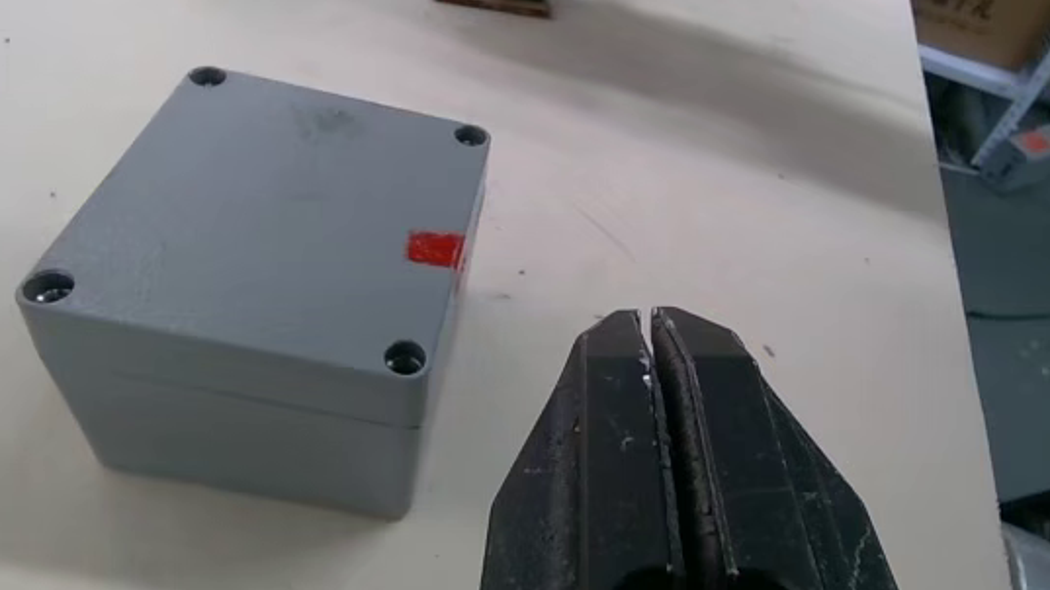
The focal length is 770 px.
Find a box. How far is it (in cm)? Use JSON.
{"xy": [241, 311], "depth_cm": 13.4}
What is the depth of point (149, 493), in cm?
16.1
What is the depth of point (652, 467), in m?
0.066
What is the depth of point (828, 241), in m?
0.275
